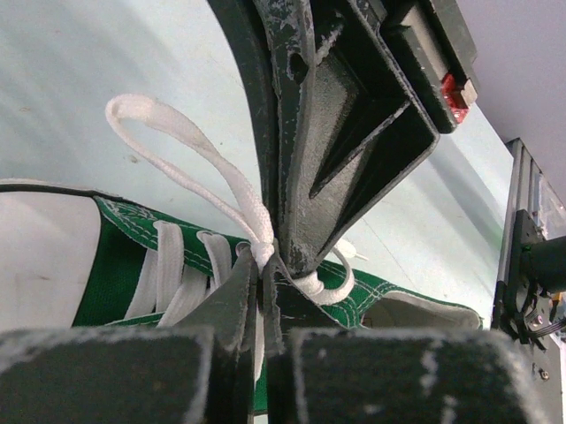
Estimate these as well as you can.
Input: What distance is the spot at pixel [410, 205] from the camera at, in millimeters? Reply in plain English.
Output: The range from the camera to the spot at pixel [410, 205] is 373 mm.
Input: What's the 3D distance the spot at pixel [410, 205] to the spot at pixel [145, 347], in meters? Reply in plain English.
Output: Straight-line distance, the spot at pixel [410, 205] to the spot at pixel [145, 347]: 0.366 m.
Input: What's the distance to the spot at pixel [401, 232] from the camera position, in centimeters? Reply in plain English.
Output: From the viewpoint of this photo, the spot at pixel [401, 232] is 34.3 cm away.
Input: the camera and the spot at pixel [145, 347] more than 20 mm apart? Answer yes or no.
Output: yes
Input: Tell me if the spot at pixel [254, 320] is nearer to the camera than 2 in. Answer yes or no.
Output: no
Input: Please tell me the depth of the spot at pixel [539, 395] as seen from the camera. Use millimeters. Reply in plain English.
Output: The depth of the spot at pixel [539, 395] is 382 mm.
